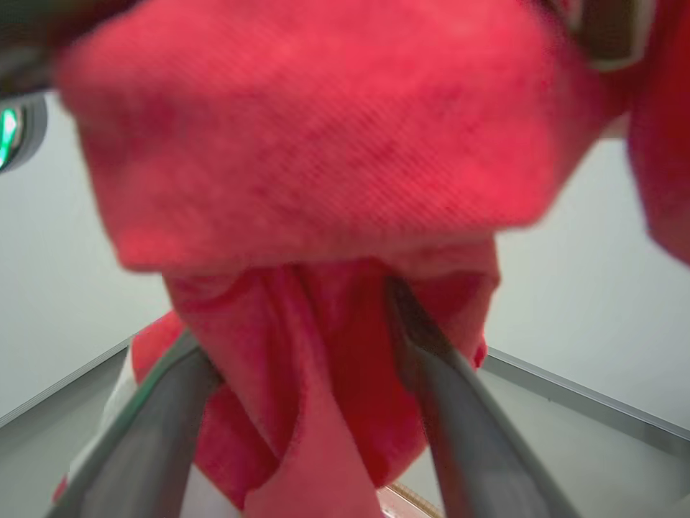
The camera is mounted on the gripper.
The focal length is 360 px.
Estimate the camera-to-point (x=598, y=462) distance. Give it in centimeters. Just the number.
62.0

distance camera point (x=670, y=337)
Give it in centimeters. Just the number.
56.2

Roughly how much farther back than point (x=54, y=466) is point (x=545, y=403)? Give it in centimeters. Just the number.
21.5

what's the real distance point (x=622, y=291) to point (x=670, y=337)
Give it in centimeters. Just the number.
9.4

